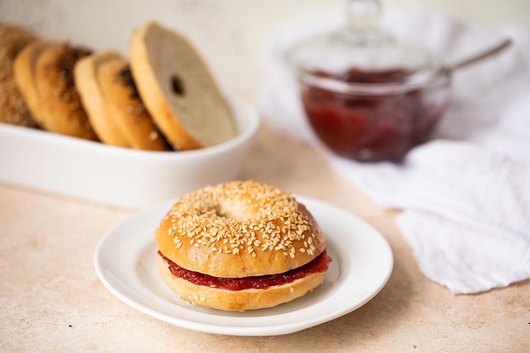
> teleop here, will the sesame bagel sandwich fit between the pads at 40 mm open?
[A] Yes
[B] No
B
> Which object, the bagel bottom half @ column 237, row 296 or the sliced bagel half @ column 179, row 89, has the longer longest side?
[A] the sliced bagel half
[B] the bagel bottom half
A
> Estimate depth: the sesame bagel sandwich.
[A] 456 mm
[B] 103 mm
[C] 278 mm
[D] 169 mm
A
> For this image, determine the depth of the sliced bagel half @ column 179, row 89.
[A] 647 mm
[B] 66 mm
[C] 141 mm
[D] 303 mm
A
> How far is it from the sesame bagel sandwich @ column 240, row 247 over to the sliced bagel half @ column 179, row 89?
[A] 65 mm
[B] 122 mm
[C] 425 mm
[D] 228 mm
D
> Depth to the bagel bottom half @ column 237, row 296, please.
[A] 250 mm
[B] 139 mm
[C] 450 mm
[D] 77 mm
C
